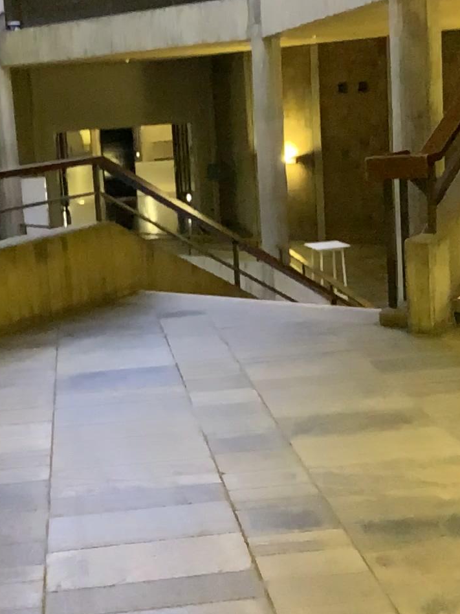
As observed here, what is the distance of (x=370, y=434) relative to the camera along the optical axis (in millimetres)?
3958

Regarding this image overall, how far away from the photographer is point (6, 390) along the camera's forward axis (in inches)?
185

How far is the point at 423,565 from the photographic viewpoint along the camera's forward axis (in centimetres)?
294

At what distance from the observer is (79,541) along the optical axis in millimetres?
3147

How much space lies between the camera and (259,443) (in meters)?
3.90

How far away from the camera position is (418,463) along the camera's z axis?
3.66 m
